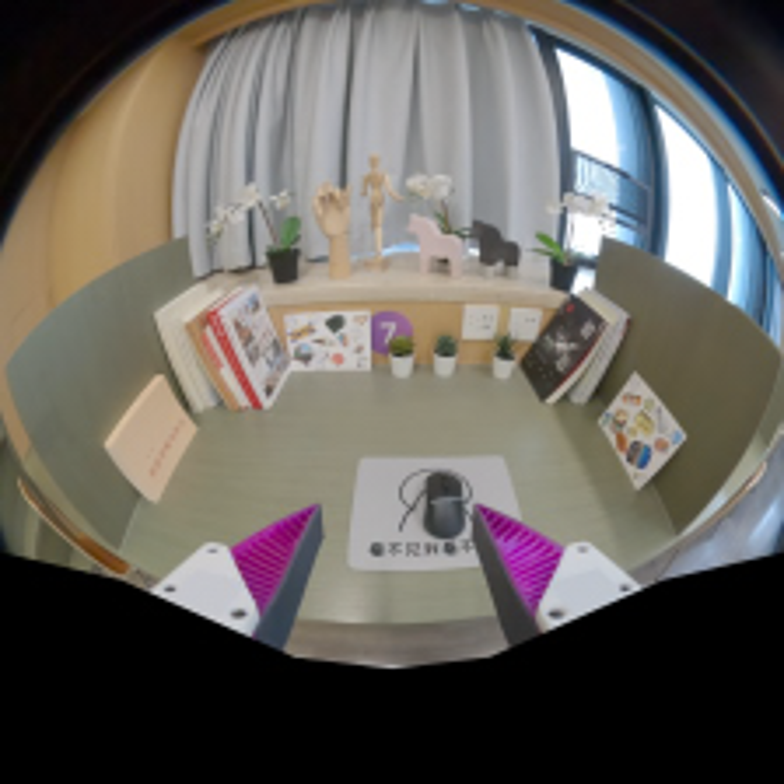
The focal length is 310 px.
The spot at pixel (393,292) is 18.8cm above the table.
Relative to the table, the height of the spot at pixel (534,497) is 0.0cm.
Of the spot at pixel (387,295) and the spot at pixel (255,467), the spot at pixel (255,467) is lower.
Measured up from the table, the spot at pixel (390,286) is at 20.2cm.
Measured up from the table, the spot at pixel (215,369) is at 11.0cm.
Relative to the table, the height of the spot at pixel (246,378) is 8.3cm.
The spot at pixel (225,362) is 12.0cm above the table.
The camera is 40.2cm above the table.
